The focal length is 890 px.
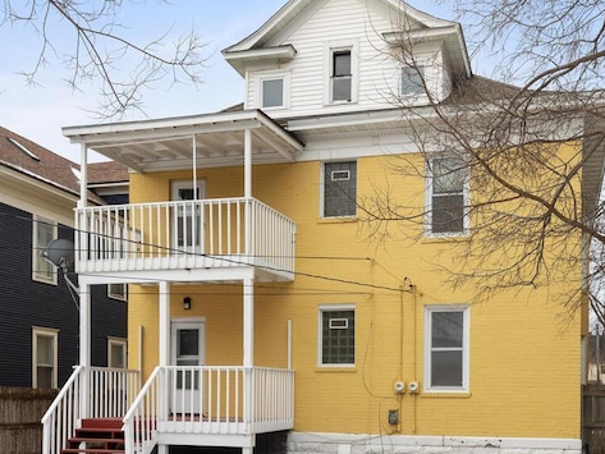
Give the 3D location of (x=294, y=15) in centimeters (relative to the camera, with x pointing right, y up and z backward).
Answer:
(-15, 421, -1775)

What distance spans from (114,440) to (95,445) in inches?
40.8

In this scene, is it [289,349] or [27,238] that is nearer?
[289,349]

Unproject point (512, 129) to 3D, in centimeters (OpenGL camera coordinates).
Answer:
(229, 106, -965)

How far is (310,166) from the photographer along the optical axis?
1675 cm

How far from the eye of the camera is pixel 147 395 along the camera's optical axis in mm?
16495

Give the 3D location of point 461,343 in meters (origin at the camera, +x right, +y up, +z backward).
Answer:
(2.80, -2.05, -15.67)

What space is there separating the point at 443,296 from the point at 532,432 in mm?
2753

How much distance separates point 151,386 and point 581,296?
7616 mm

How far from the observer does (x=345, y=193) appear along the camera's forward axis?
1650 cm

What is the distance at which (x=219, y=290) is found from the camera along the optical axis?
56.1ft

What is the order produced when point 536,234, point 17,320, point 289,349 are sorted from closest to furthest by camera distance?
1. point 536,234
2. point 289,349
3. point 17,320

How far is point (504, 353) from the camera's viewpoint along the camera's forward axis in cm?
1522

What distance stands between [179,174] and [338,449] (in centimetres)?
613

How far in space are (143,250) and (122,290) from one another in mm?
8795

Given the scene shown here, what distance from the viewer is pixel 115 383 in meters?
16.6

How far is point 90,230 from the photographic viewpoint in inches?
621

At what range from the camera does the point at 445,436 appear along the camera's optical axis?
15.4 metres

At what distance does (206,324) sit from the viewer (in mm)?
17262

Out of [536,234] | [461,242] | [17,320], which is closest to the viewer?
[536,234]

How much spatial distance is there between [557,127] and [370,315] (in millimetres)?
7264

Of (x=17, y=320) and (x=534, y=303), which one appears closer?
(x=534, y=303)

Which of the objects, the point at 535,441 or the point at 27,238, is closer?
the point at 535,441
